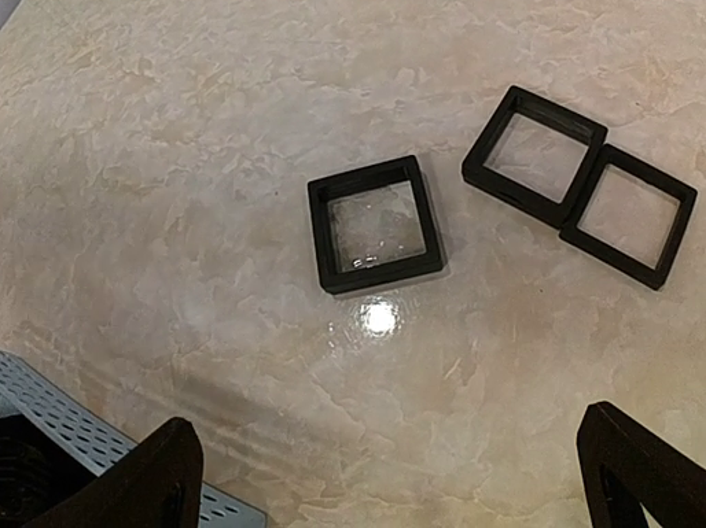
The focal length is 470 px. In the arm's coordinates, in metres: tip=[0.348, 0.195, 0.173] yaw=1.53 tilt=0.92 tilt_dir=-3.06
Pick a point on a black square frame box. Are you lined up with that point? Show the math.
Black square frame box: at (374, 224)
Where the gripper would land, going straight down: (433, 428)
Error right in the picture ≈ -0.029 m
Error up in the picture ≈ 0.123 m
Picture right, in the arm's axes = (cos(yaw), sin(yaw)) = (cos(1.53), sin(1.53)) = (0.041, 0.999)
Picture up, in the arm's axes = (-sin(yaw), cos(yaw)) = (-0.999, 0.041)
Move = error right × picture right + error up × picture up = -0.029 × (0.041, 0.999) + 0.123 × (-0.999, 0.041) = (-0.124, -0.024) m
Goal = tip + move = (0.348, 0.195) + (-0.124, -0.024) = (0.224, 0.171) m
Distance to move = √((-0.124)² + (-0.024)²) = 0.126 m
Lined up (within 0.02 m)? 0.126 ≥ 0.02, so no
